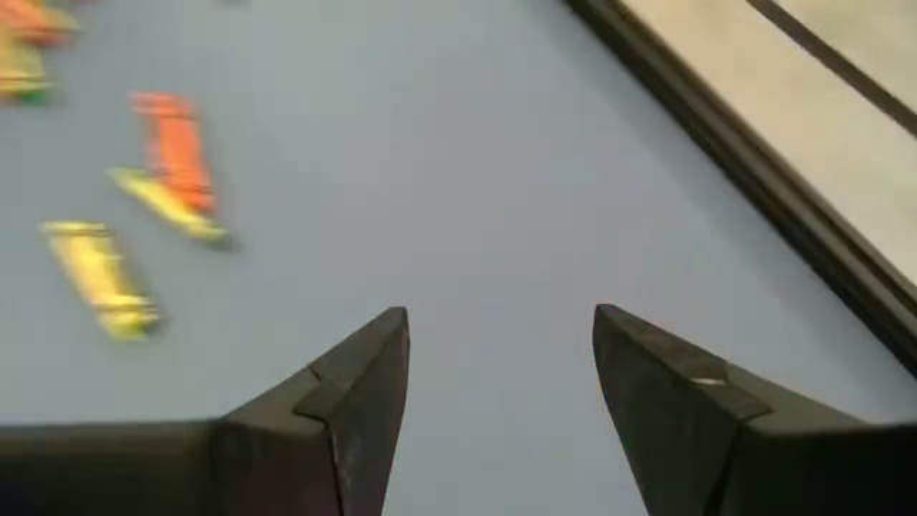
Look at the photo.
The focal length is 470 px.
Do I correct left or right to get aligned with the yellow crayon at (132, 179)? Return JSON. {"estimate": "left"}
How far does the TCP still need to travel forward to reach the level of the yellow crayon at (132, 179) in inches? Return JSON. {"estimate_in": 7.4}
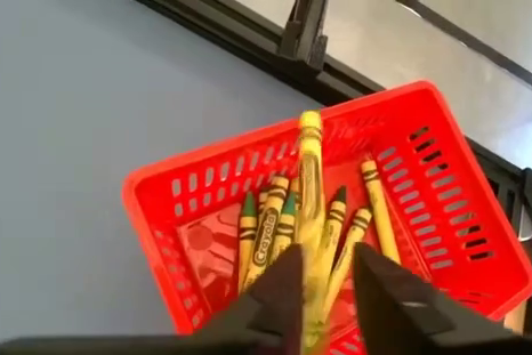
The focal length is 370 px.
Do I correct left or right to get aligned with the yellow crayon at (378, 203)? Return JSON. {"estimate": "right"}
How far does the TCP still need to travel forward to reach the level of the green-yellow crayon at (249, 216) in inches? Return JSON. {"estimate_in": 2.9}
